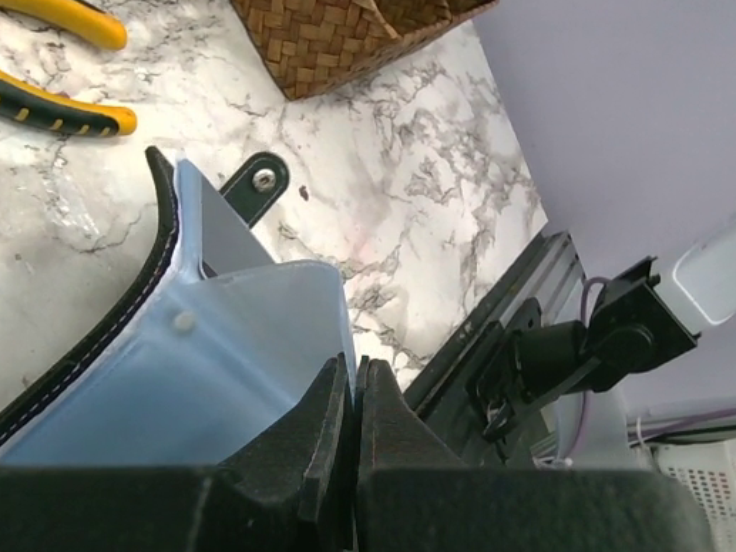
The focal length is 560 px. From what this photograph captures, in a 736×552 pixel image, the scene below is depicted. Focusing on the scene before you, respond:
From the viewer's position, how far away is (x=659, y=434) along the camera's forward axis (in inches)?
28.95

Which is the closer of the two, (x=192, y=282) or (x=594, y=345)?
(x=192, y=282)

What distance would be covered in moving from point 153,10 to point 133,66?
0.126ft

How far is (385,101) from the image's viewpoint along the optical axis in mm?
445

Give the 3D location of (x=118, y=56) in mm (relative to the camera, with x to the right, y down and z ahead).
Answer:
(-110, -97, 252)

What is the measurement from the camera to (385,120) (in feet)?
1.433

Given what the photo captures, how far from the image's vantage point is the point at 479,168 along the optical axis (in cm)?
56.9

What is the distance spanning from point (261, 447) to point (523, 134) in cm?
70.6

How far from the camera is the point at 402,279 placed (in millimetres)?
393

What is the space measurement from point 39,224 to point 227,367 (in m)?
0.097

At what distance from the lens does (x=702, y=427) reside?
2.305 ft

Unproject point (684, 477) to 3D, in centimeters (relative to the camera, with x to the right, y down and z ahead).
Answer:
(47.9, 30.5, 81.1)

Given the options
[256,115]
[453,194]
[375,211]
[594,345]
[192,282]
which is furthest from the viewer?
[453,194]

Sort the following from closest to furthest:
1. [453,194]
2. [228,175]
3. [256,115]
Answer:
[228,175]
[256,115]
[453,194]

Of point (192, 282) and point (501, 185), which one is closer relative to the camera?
point (192, 282)

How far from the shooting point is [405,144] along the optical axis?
0.453 m

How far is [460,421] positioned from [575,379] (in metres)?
0.111

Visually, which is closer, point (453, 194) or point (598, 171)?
point (453, 194)

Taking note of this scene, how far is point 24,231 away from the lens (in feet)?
0.652

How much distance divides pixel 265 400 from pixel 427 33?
0.885ft

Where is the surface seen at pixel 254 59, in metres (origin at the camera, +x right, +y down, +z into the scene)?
(-0.065, -0.124, 0.327)

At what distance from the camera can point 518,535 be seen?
0.031 meters

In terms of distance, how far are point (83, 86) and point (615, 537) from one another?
0.258m
